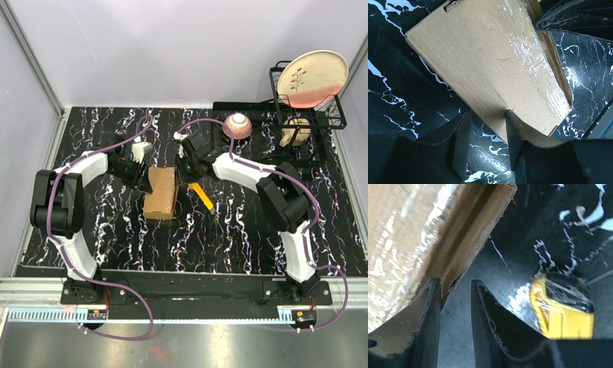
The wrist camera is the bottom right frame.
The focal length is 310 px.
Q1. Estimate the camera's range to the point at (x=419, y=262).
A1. 13.7 centimeters

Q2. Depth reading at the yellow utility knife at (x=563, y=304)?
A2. 16.5 centimeters

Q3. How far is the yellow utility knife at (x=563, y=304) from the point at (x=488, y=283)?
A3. 4.5 centimeters

